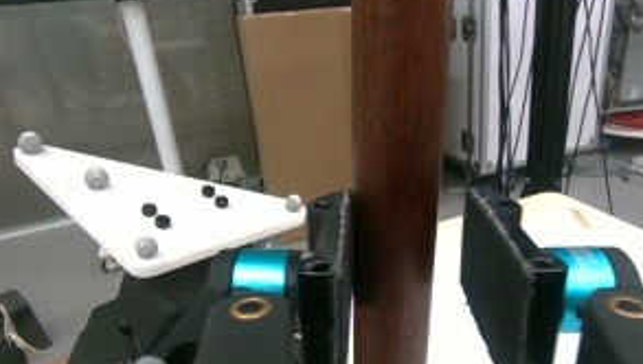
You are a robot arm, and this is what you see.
Quick one: depth of pixel 220,178?
a) 1.18 m
b) 0.60 m
c) 2.32 m
d) 0.31 m
Answer:
c)
How far is the wooden handle at 400,169 from where the picture was taken?
a) 0.18 m
b) 0.09 m
Answer:
b)
Identify the one closer to the camera: pixel 185,104 or pixel 554,154.
a) pixel 185,104
b) pixel 554,154
Answer:
b)
Distance of pixel 415,29 from the lens?
a) 0.25 m
b) 0.09 m
c) 0.15 m
d) 0.05 m
Answer:
b)
Is pixel 165,80 in excess of 1.7 m from the lens?
a) No
b) Yes
Answer:
b)
